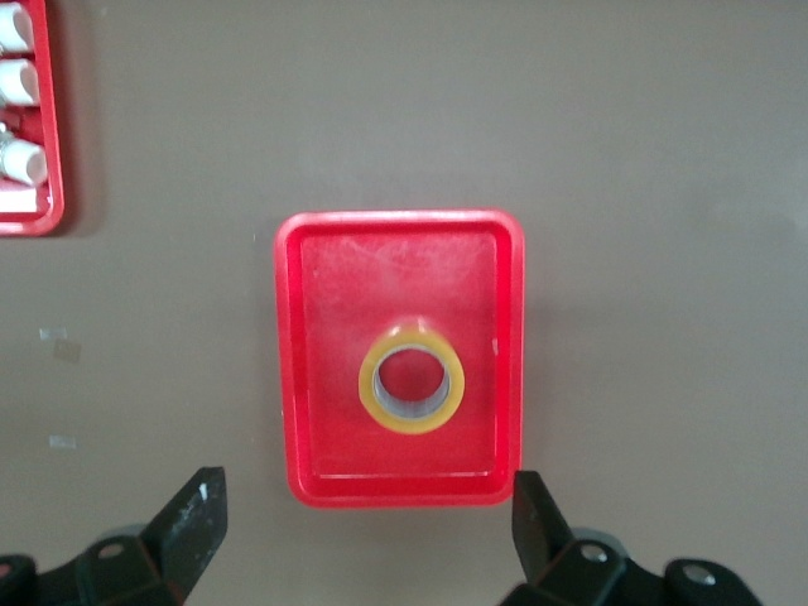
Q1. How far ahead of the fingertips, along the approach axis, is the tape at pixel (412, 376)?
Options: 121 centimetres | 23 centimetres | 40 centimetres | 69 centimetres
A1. 40 centimetres

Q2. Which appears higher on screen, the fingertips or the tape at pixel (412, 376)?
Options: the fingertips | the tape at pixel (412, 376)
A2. the tape at pixel (412, 376)

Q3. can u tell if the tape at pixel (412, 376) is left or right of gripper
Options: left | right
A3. right

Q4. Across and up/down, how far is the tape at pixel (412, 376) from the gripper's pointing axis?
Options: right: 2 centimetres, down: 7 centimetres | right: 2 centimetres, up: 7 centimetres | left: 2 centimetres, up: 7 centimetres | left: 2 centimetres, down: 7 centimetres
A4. right: 2 centimetres, down: 7 centimetres

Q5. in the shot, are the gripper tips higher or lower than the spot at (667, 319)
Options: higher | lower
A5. lower

